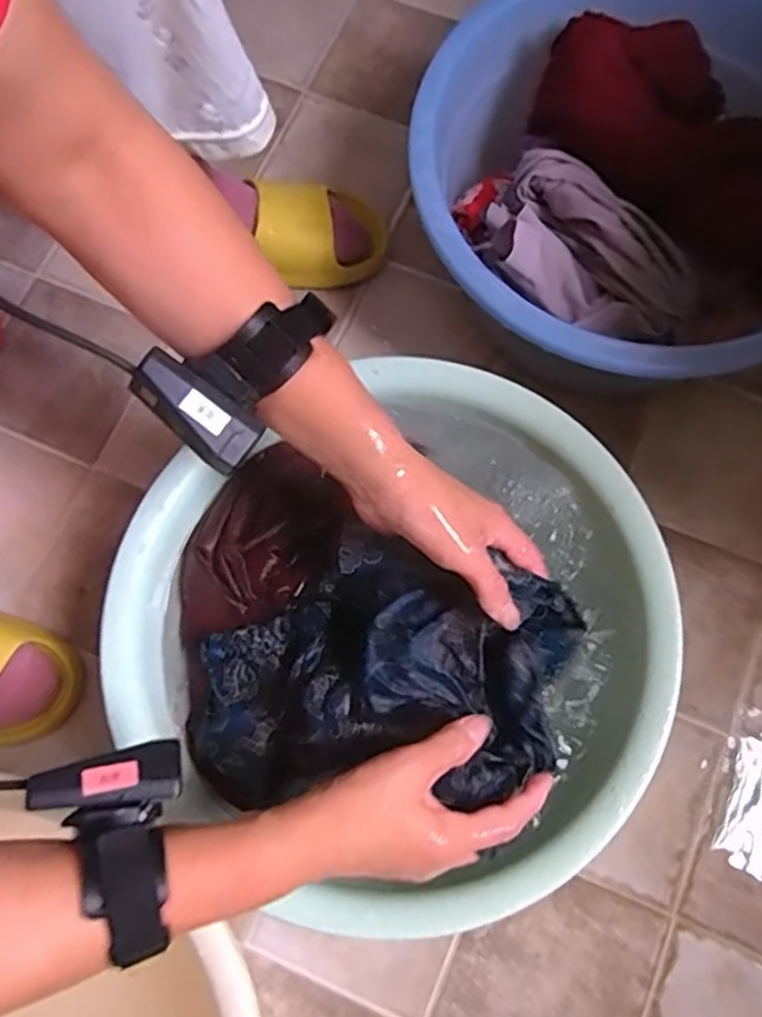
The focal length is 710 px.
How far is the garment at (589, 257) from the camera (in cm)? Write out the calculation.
Edges: (504, 185), (682, 331)
Actual size ≈ 17.4 cm
Apparent size = sqrt((682 - 504)^2 + (331 - 185)^2) = 230 px
Distance from the camera = focal length * actual size / apparent size = 710 * 17.4 / 230 = 53.7 cm
